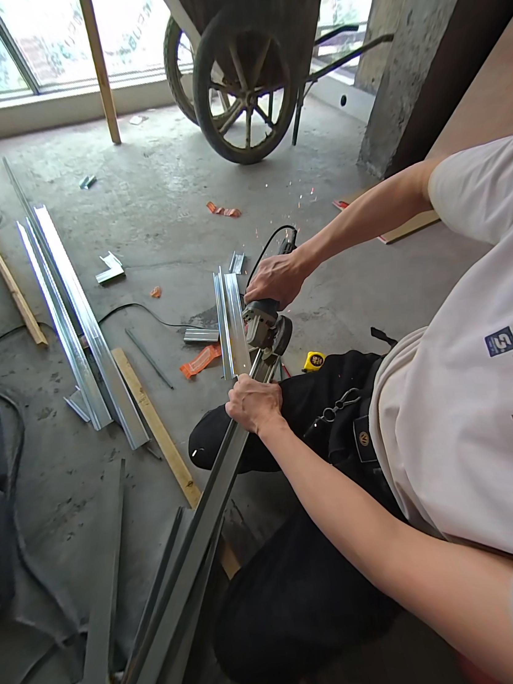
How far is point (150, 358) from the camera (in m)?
0.822
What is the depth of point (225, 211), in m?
1.219
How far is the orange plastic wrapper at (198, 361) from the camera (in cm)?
81.9
